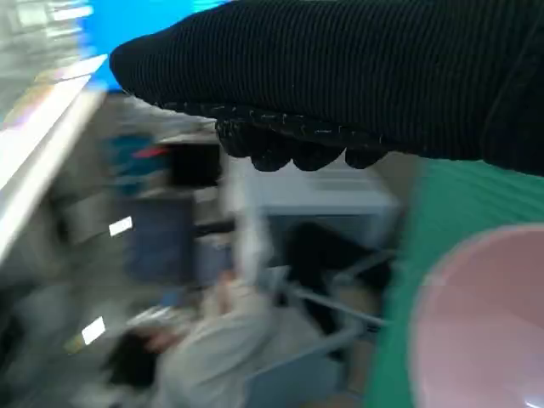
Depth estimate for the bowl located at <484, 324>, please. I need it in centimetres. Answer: 19.8 centimetres, roughly.
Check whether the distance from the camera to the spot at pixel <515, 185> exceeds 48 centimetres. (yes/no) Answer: No.
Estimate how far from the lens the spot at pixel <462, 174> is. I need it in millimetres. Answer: Maybe 383 millimetres.
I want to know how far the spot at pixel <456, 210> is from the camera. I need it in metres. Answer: It's 0.389 metres away.
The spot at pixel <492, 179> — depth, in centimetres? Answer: Roughly 34.5 centimetres.
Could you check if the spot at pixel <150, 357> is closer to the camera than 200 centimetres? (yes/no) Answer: Yes.
